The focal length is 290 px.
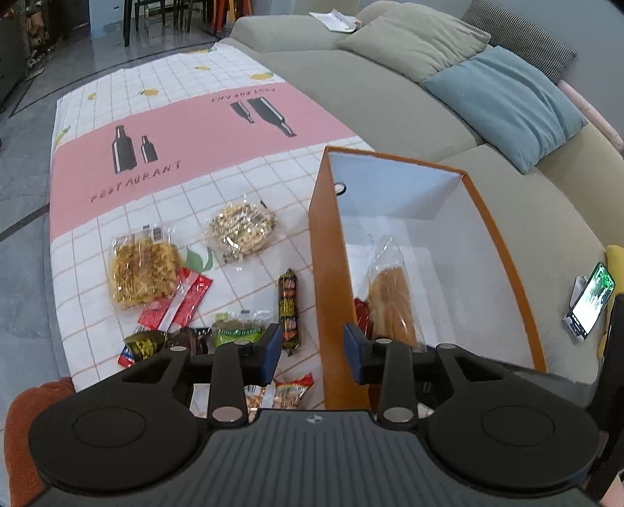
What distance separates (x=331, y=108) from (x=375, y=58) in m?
0.482

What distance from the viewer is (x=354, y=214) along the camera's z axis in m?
0.424

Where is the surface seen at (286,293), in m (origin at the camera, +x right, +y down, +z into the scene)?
(-0.029, 0.037, 0.318)

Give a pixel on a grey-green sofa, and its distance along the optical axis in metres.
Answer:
(350, 89), 0.690 metres

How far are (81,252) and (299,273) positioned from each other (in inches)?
12.25

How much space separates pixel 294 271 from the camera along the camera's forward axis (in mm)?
358

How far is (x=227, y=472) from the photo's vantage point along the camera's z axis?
0.042m

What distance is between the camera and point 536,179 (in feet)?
2.068

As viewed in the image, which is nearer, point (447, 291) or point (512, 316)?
point (512, 316)

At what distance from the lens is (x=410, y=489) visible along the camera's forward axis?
0.122 feet

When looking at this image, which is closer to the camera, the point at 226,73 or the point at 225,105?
the point at 225,105

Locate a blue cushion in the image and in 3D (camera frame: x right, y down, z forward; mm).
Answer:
[506,101], at (566, -464, 613)

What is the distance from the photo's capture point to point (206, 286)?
12.64 inches

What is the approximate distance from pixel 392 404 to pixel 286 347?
9.46 inches

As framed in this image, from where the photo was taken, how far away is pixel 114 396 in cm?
5.7

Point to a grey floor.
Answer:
[23,217]

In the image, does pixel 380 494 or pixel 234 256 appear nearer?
pixel 380 494

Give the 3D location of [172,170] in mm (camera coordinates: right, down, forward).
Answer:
(-229, -146, 419)

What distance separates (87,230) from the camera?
1.082ft

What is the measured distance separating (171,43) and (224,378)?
122.39 inches
